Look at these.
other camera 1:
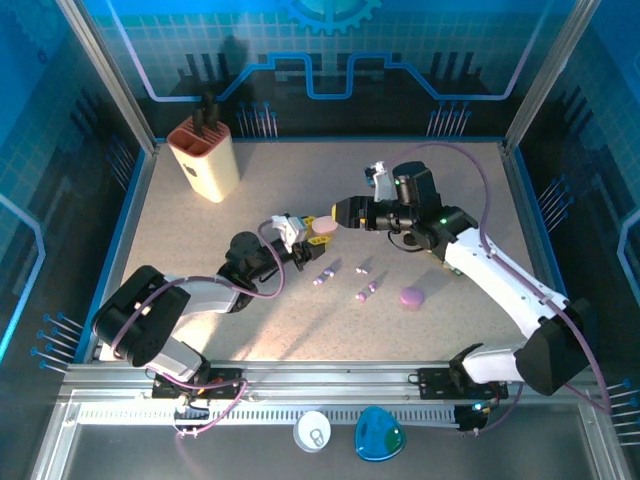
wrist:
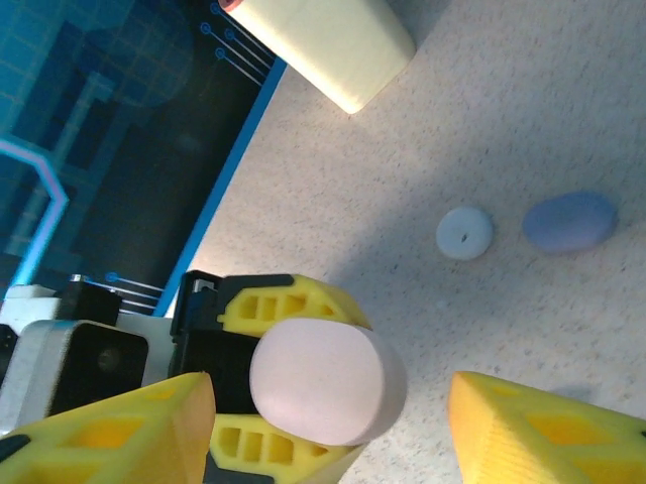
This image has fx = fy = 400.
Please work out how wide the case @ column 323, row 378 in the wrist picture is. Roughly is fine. ~39 millimeters
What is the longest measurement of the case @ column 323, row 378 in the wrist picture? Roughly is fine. ~58 millimeters
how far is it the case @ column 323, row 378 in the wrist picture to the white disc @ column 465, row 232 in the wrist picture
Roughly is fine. ~251 millimeters
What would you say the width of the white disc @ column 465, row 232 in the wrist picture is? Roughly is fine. ~49 millimeters
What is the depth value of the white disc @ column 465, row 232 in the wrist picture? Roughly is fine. ~342 millimeters
